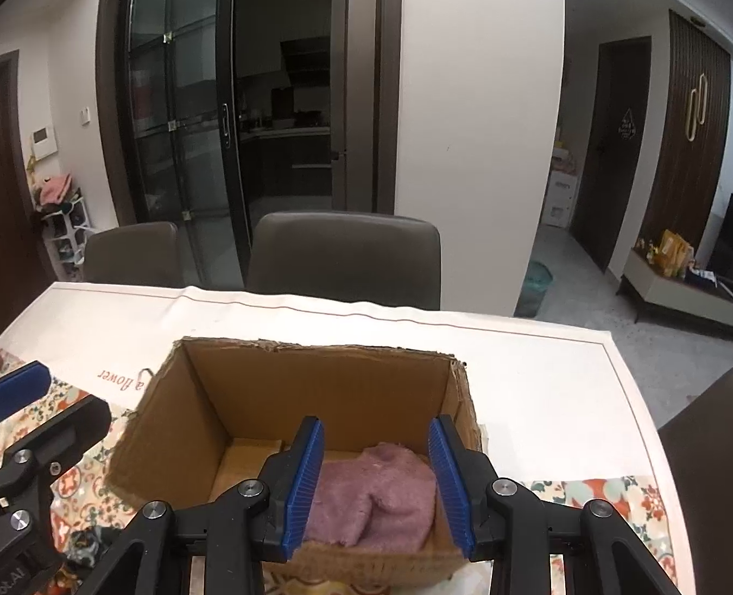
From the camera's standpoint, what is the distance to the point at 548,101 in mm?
945

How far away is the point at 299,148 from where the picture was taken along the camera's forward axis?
10.113 ft

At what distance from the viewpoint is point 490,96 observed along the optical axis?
0.994 metres

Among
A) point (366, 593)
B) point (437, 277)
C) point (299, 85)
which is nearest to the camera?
point (366, 593)

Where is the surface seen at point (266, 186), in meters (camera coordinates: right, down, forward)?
(-1.052, -1.200, 3.323)

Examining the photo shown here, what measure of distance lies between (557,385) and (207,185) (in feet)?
5.541

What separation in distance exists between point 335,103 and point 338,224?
1.045 meters

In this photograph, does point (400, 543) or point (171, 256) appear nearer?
point (400, 543)

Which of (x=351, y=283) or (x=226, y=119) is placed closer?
(x=351, y=283)

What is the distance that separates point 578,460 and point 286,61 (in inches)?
151.14

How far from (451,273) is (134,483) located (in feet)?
4.544

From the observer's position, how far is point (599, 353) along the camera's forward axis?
0.453 metres

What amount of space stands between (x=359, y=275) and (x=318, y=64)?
325.1 cm

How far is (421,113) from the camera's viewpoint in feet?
3.554

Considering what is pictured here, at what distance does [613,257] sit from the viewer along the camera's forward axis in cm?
213.2

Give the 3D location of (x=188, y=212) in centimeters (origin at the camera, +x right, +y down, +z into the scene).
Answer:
(-95.3, -48.2, 158.8)

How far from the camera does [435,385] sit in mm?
255

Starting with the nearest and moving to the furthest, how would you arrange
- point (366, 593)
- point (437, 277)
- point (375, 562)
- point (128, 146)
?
point (375, 562)
point (366, 593)
point (437, 277)
point (128, 146)

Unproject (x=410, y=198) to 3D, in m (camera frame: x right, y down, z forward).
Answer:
(0.171, -0.393, 1.279)

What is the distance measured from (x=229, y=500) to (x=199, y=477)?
0.839ft

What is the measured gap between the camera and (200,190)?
152.3 centimetres

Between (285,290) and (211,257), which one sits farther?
(211,257)

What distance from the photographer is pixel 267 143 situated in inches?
121.45
